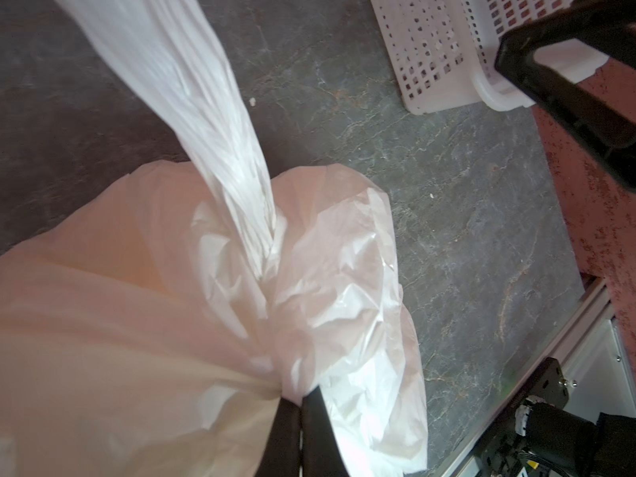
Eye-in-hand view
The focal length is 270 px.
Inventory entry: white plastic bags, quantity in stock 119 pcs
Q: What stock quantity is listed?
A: 119 pcs
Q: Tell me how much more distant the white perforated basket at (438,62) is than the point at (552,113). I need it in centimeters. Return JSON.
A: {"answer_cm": 13.2}
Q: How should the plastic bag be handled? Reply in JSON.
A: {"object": "white plastic bag", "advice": "Grip the gathered part firmly and lift slowly to avoid tearing it."}
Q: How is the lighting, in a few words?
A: Somewhat dim, with soft highlights
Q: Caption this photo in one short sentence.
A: A black gripper holds a white plastic bag over a dark grey surface.
